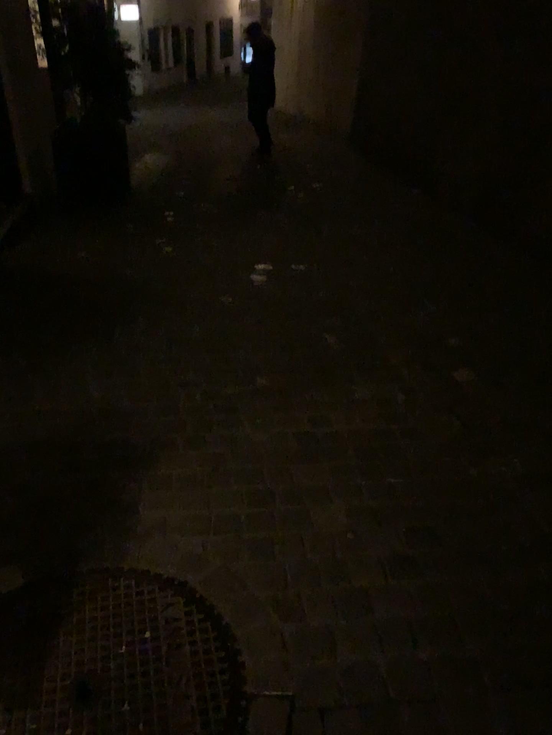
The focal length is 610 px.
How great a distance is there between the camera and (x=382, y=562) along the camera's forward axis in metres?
1.75

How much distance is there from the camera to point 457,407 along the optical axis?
8.24ft

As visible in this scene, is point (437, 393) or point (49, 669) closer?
point (49, 669)

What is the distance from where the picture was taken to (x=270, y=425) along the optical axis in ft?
7.73

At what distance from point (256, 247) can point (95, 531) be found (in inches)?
116

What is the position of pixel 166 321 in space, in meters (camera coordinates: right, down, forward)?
(-0.57, -0.20, 3.20)

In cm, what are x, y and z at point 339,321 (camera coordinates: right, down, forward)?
(35, -20, 329)

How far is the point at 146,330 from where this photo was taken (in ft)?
10.1

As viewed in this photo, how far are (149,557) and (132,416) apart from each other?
2.45 feet

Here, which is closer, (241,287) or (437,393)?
(437,393)

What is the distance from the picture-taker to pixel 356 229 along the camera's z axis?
15.5 feet

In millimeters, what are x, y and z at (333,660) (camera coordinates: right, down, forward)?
(141, 725, 1469)

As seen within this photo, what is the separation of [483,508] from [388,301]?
1796 mm

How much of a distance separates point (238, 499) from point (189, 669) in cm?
60

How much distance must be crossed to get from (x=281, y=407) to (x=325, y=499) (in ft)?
1.88

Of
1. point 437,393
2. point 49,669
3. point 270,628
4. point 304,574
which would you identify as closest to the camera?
point 49,669

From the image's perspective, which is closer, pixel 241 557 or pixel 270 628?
pixel 270 628

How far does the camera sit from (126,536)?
1806 mm

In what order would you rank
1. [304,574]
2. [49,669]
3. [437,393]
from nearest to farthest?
[49,669], [304,574], [437,393]

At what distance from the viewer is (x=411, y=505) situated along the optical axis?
1.97 meters

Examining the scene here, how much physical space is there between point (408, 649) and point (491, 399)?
4.36ft

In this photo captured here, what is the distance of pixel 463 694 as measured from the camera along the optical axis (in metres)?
1.39

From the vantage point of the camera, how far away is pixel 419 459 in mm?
2195
